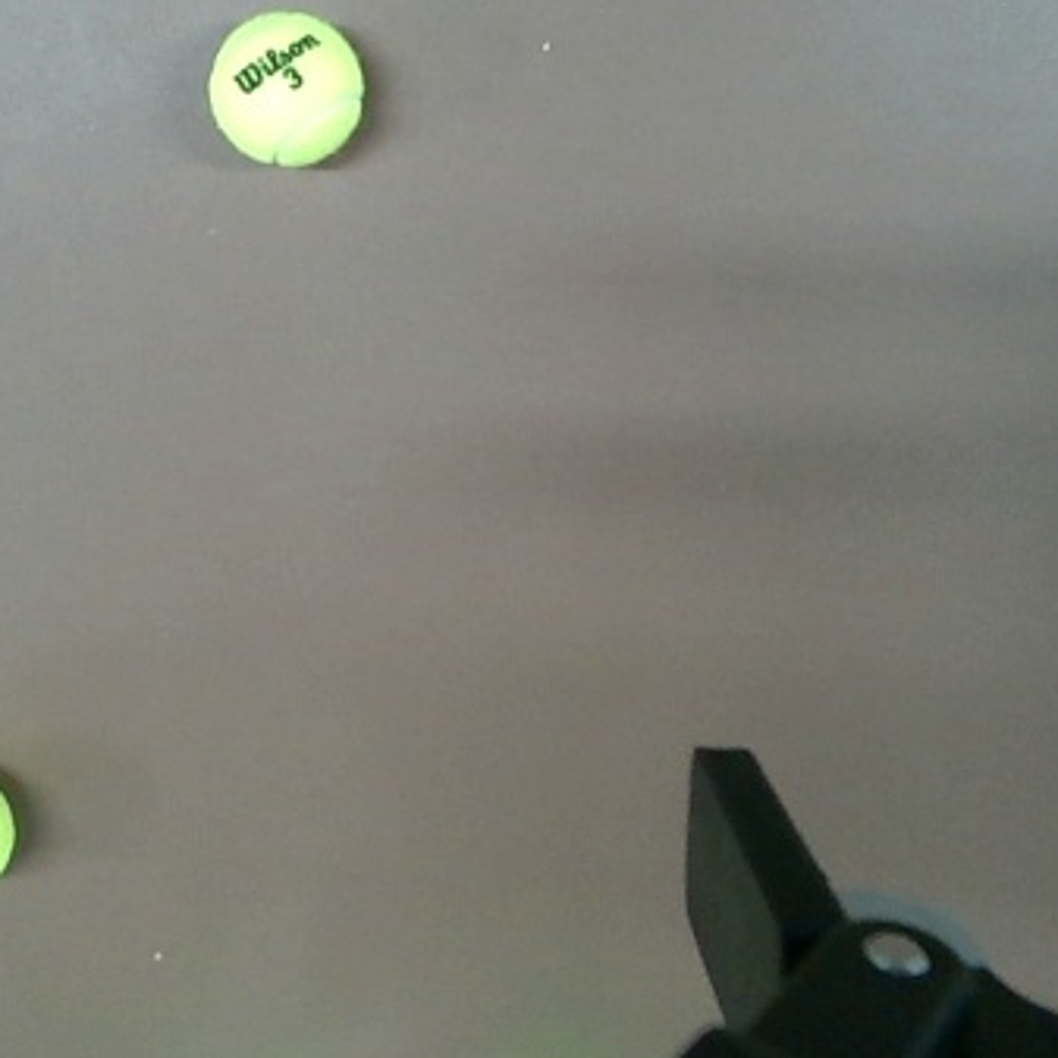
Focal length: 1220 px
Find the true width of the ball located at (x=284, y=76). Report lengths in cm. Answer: ~6.6 cm
